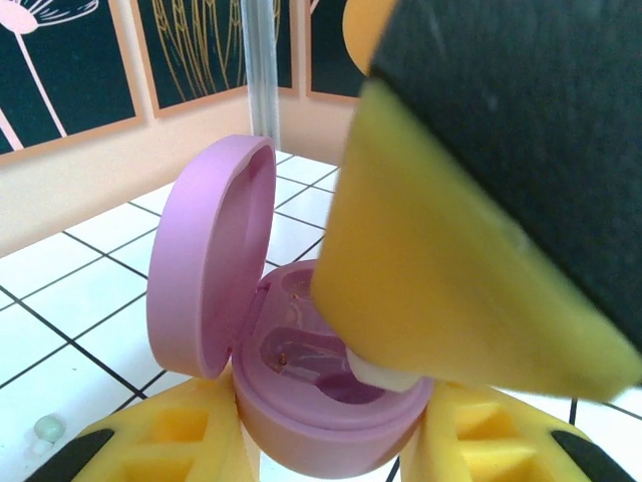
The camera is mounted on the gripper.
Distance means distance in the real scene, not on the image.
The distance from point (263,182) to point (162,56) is 0.599 m.
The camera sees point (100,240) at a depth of 0.508 m.
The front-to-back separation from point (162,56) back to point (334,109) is 0.143 m.
